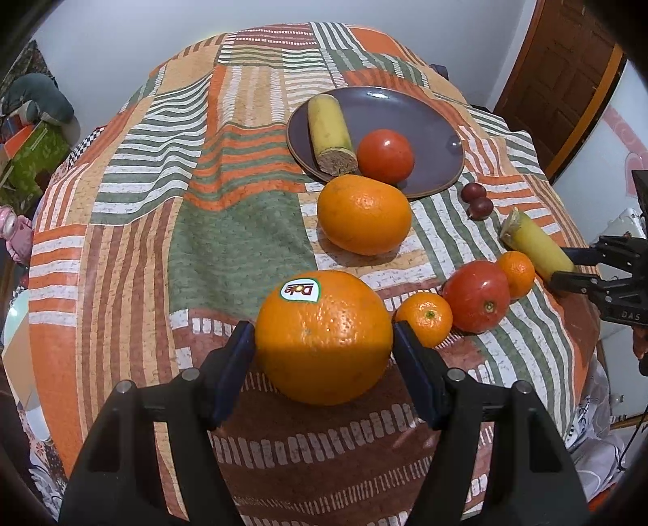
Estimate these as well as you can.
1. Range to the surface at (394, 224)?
0.146 m
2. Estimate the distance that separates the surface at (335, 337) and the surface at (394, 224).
0.083 m
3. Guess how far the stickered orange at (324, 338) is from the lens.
0.094 m
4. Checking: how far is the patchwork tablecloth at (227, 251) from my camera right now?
0.172 m
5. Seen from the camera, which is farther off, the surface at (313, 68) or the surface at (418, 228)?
The surface at (313, 68)
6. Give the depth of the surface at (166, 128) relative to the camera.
0.252 m
